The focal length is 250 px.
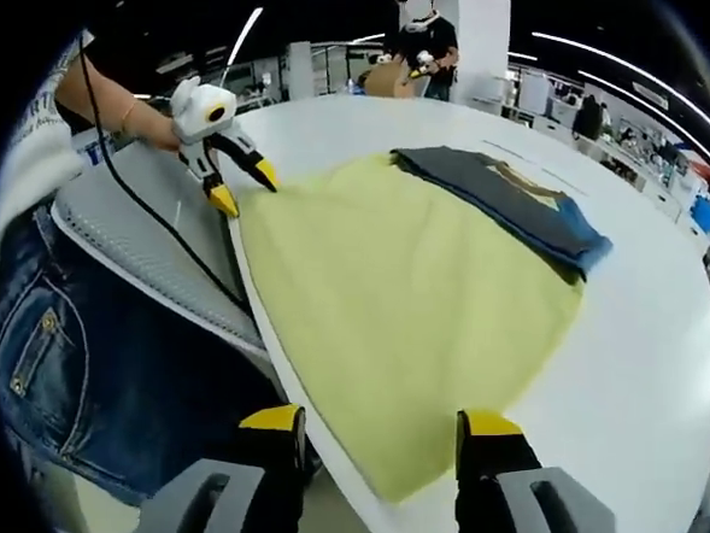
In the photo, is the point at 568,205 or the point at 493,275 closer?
the point at 493,275

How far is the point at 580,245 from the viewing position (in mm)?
197

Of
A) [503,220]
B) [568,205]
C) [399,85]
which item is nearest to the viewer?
[503,220]

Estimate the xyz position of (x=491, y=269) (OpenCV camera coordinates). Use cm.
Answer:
(10.9, 0.1, 18.5)

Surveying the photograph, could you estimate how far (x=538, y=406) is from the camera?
0.106 meters

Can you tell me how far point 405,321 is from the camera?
16.3 centimetres

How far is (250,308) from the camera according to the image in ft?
0.643

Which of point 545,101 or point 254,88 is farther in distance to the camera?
point 254,88

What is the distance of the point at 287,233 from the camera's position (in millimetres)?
247

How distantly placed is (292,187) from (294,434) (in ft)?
0.980

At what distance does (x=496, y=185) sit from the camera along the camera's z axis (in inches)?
11.31

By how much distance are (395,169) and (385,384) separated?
0.925ft

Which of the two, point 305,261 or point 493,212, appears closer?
point 305,261

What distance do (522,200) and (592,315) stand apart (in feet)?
0.571

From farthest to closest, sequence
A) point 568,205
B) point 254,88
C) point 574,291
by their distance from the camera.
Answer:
point 254,88 > point 568,205 > point 574,291

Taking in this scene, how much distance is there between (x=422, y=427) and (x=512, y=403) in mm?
56

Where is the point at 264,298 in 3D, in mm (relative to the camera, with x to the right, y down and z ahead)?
(-72, 24, 193)

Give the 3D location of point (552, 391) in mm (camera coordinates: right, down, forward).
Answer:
(123, 76, 110)

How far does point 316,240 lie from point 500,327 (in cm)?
17.0

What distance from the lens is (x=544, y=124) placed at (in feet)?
5.031

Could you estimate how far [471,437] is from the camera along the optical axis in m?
0.072

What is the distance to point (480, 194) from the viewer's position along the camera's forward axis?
0.268 metres

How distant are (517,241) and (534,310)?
8.4 centimetres
